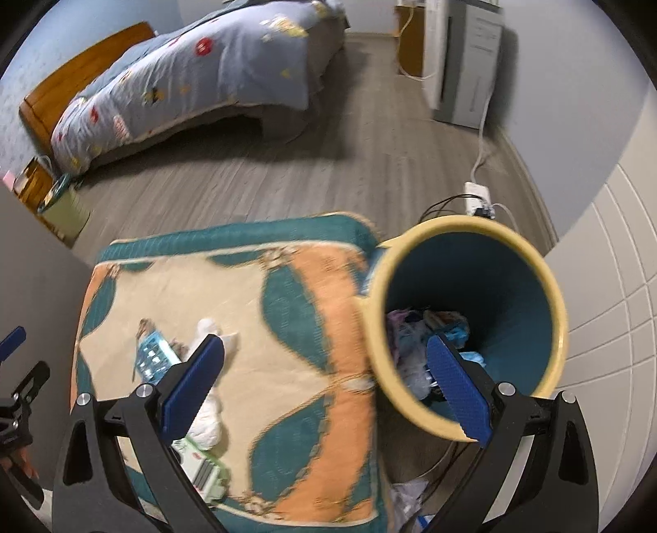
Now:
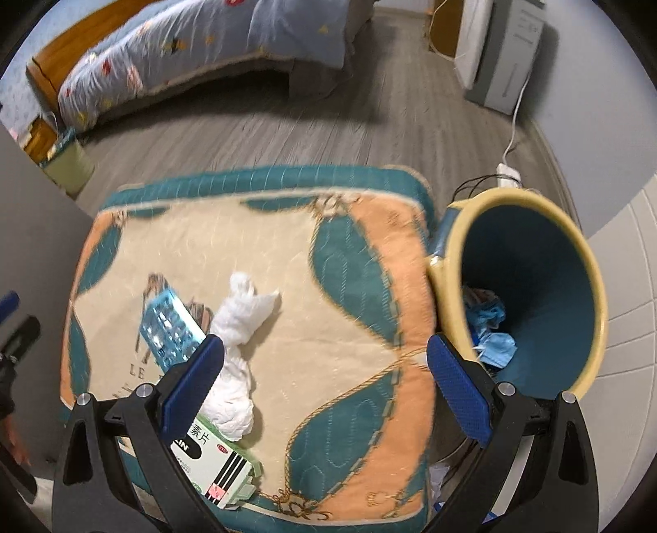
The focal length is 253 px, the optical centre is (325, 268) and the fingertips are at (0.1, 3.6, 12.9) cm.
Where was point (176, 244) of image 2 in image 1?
[160, 294]
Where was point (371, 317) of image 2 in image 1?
[307, 350]
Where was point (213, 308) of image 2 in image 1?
[189, 346]
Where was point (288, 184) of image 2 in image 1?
[243, 240]
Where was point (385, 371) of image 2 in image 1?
[319, 395]
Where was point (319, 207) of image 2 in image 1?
[266, 259]
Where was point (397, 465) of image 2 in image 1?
[338, 475]
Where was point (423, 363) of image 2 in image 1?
[353, 387]
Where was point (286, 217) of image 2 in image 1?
[242, 270]
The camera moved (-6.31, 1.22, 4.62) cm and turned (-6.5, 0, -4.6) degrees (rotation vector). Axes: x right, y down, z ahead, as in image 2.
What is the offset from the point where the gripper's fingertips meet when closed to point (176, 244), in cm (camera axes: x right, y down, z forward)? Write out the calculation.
In image 1: (160, 294)
Lens distortion: too large to triangulate
Depth ≈ 26.8 cm
Right of the camera ≈ -18.1 cm
Down from the camera ≈ -3.0 cm
Offset = (right, down, depth) - fingertips = (-18.1, -3.0, 26.8) - (0.1, 3.6, 12.9) = (-18.2, -6.6, 13.9) cm
If I closed now, would that point be between the fingertips? no
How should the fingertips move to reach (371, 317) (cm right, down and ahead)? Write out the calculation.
In image 1: (307, 350)
Lens distortion: small
With the camera's turn undone = (307, 350) rotated by (6.5, 0, 4.6) degrees = (302, 318)
Disparity in x = 302 - 371 = -69 px
Pixels from centre = 302 - 325 = -23 px
Depth = (focal length × move right - pixels from centre × move ahead) / disparity = (253 × (-6.31) - (-23) × 4.62) / (-69) = (-1596.43 - (-106.26)) / (-69) = -1490.17 / (-69) = 21.6 cm
Right of the camera ≈ 4.1 cm
Down from the camera ≈ 4.2 cm
Offset = (right, down, depth) - fingertips = (4.1, 4.2, 21.6) - (0.1, 3.6, 12.9) = (4.0, 0.6, 8.7) cm
If I closed now, would that point be between the fingertips? no
